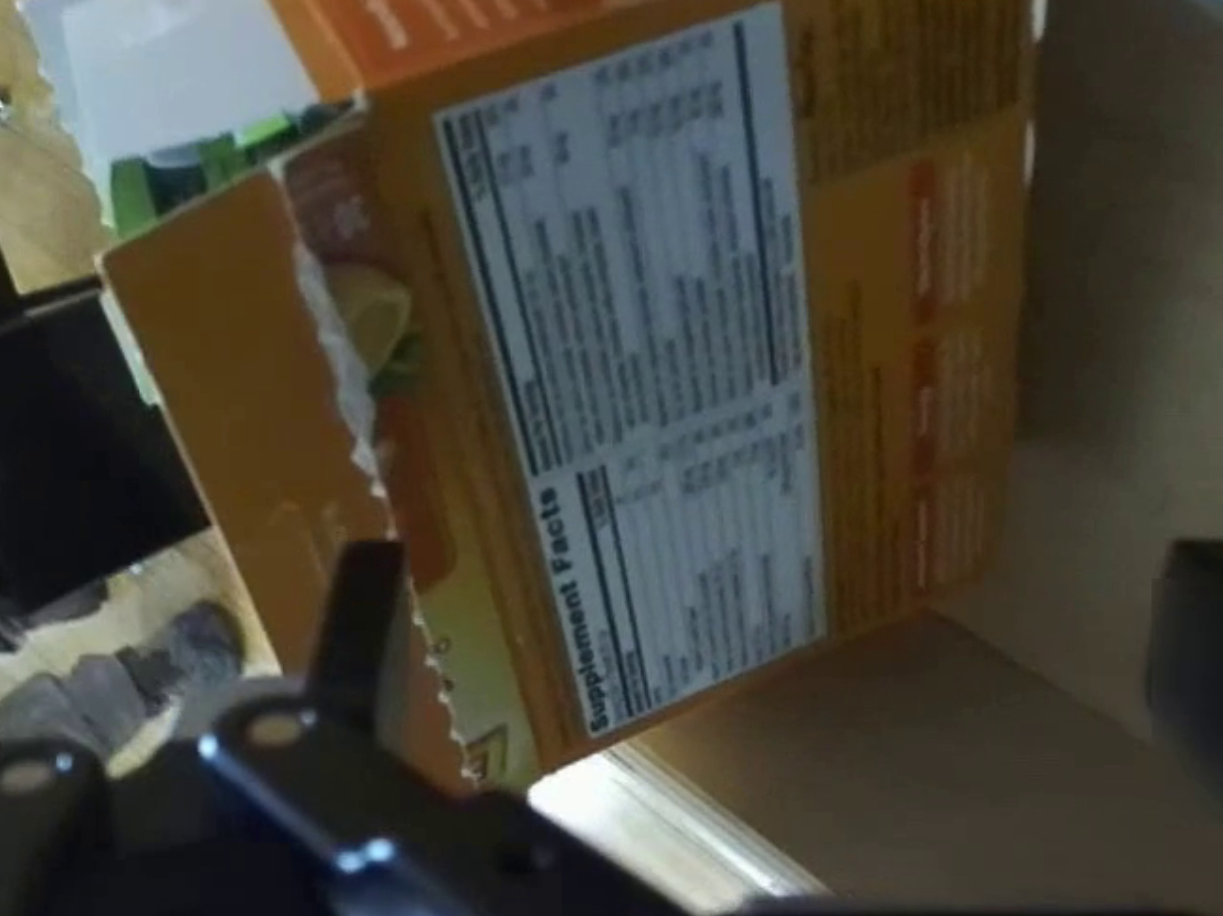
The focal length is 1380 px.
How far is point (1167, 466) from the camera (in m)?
0.271
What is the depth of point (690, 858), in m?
0.277
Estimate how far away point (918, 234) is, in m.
0.212
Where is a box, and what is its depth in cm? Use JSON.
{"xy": [554, 136], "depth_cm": 18.1}
